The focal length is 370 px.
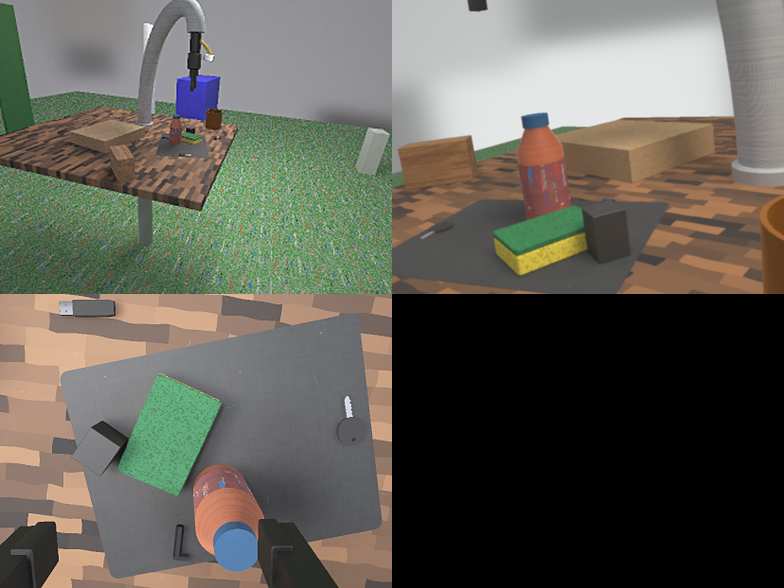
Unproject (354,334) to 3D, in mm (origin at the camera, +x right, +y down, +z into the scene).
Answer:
(146, -99, 347)

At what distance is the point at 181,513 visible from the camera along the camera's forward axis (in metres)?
0.37

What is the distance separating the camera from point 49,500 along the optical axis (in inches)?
14.50

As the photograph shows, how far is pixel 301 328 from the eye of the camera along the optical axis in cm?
34.5

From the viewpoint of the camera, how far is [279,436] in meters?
0.36

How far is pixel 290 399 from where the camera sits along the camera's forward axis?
0.36m

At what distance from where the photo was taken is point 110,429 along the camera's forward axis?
1.134 ft

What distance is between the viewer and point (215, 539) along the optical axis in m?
0.25

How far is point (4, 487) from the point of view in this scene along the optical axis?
1.197 ft

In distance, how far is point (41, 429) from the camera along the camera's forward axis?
0.35 metres

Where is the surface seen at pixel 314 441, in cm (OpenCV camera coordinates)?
(11.5, 0.0, 36.4)

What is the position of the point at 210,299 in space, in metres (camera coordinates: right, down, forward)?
(0.013, -0.128, 0.338)
